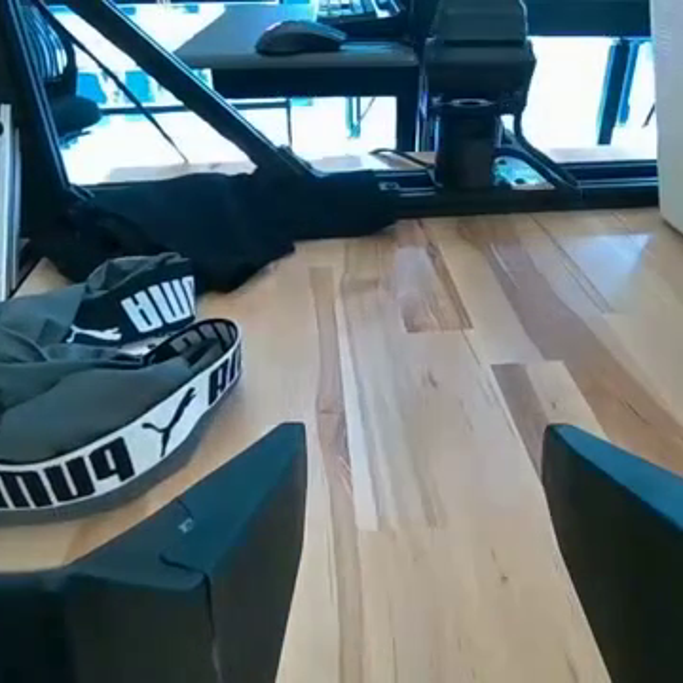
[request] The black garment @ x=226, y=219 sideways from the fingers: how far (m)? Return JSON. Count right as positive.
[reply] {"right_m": -0.130}
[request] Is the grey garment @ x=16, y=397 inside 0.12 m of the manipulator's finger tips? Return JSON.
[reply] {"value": false}
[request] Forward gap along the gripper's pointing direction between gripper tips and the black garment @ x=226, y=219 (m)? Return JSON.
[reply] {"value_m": 0.385}
